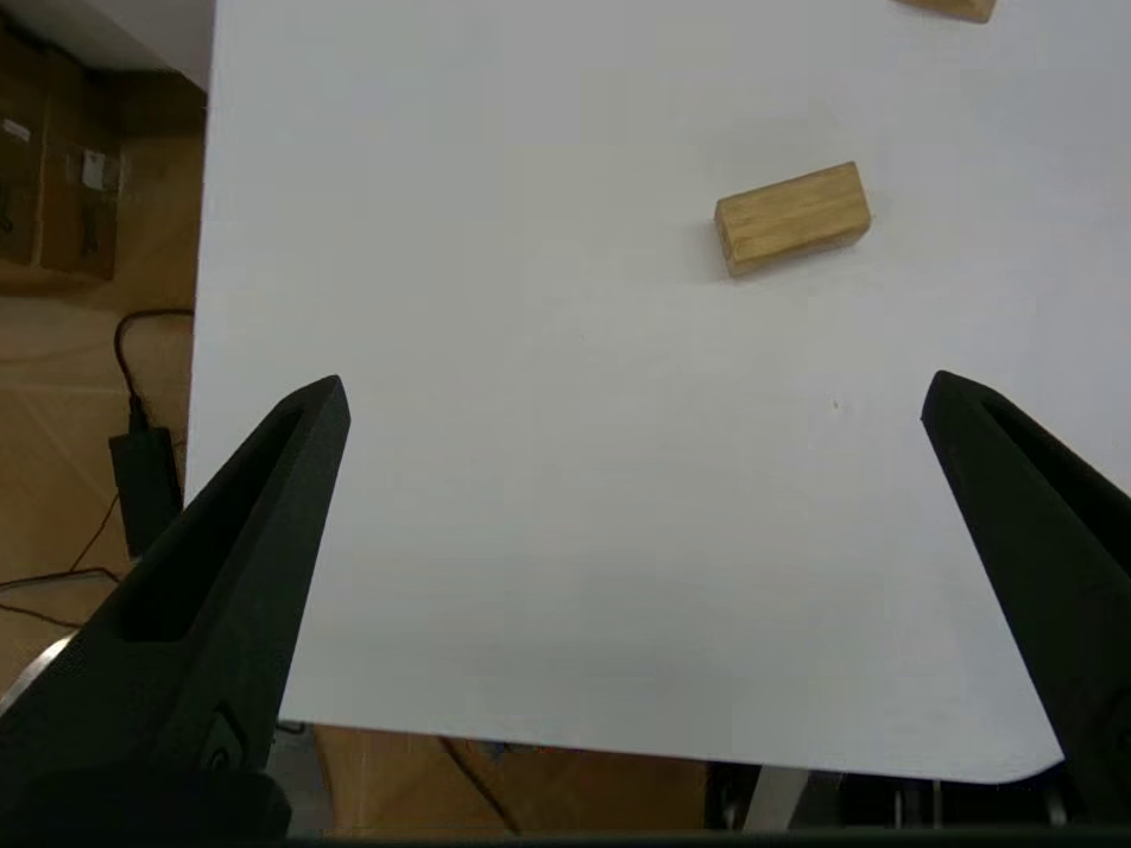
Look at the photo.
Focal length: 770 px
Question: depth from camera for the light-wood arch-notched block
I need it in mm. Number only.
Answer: 326

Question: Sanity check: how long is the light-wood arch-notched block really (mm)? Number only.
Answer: 64

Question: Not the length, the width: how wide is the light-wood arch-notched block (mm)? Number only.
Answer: 32

